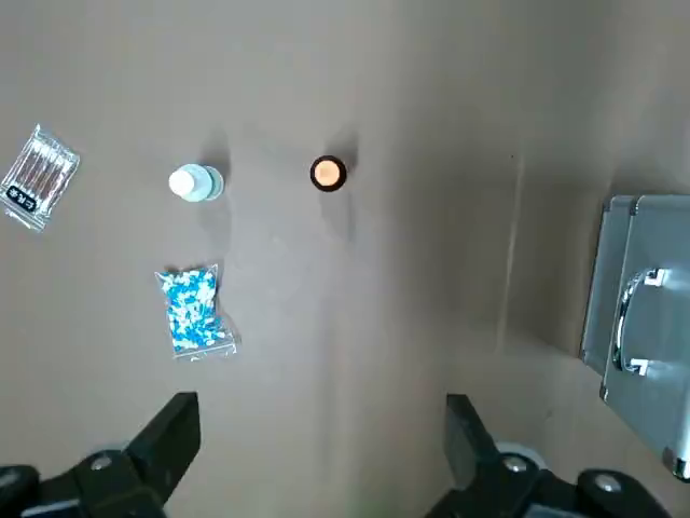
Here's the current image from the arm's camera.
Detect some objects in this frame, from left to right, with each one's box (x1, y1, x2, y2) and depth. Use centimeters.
clear plastic packet: [0, 125, 80, 232], 57.3 cm
clear plastic packet: [155, 264, 238, 360], 60.5 cm
white bottle: [168, 164, 224, 203], 48.4 cm

